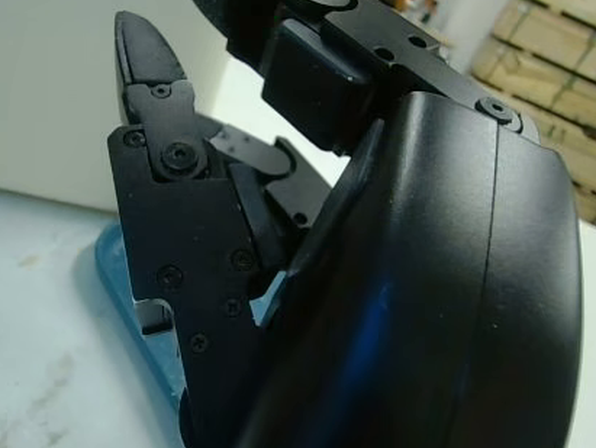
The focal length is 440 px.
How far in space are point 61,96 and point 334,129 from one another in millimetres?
182

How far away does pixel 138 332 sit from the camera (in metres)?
0.193

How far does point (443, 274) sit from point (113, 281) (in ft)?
0.633

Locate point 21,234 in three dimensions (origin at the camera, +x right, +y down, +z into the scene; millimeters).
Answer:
(-144, 5, 218)

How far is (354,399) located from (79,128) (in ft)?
0.721

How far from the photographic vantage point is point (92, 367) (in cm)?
17.9

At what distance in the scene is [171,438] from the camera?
0.171m

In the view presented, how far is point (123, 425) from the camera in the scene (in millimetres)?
167

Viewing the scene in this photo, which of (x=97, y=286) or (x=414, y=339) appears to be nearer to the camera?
(x=414, y=339)

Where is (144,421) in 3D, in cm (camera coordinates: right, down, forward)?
(-6.0, 7.7, 17.1)

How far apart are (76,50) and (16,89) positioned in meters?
0.037

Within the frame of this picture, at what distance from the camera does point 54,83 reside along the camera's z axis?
202 millimetres

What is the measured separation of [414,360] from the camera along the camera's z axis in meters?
0.047

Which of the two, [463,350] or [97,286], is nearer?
[463,350]

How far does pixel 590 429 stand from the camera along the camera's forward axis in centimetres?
28.4

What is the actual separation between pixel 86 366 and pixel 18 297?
4.7cm

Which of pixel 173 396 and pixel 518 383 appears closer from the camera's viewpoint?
pixel 518 383

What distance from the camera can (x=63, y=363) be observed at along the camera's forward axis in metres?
0.176

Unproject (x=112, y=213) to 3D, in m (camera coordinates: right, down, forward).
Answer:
(-0.111, -0.006, 0.254)

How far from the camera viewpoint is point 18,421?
6.03 inches
